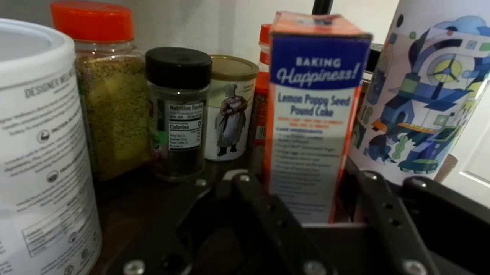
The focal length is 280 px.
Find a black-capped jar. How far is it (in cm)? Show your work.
Position in the image: (178, 115)
Edges: (170, 181), (179, 47)
Apparent size = √((179 - 170)² + (181 - 47)²) = 134 px
Actual size ≈ 12.3 cm
Depth = focal length × actual size / apparent size = 280 × 12.3 / 134 = 25.7 cm
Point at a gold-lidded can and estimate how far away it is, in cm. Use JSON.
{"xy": [231, 111], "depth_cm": 28.4}
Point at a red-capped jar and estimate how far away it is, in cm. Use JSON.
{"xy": [111, 96], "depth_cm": 22.5}
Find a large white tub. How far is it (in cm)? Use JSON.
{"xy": [42, 145], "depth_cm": 12.4}
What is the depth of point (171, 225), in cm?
9.4
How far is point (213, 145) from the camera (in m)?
0.302
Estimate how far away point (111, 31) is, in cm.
20.9
